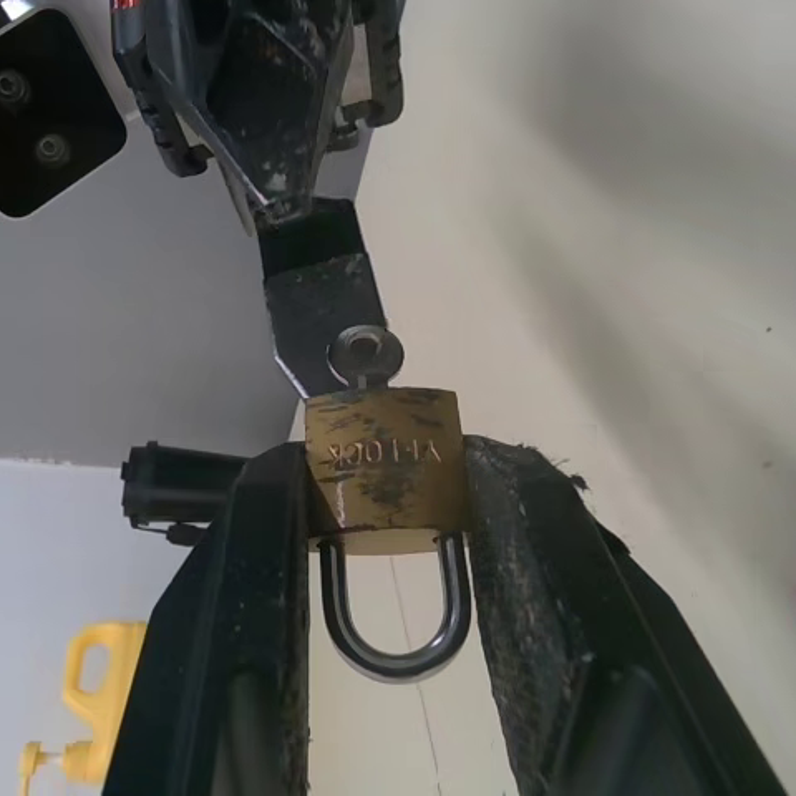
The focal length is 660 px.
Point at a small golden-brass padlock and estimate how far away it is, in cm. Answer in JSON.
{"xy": [385, 448], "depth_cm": 9.3}
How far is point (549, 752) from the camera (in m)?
0.064
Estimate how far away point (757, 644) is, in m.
0.151
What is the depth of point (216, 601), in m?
0.065
